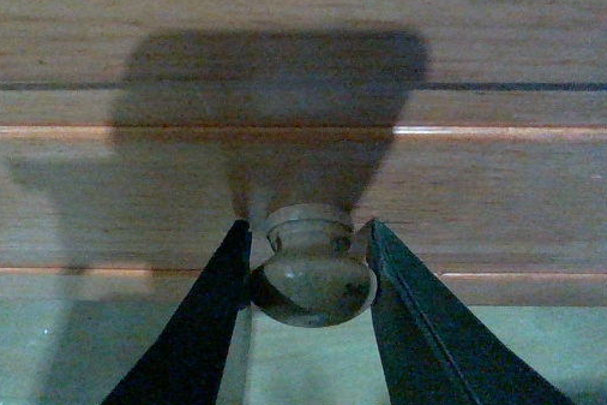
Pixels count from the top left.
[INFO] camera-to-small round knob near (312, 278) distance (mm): 83
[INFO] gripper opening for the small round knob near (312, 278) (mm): 19
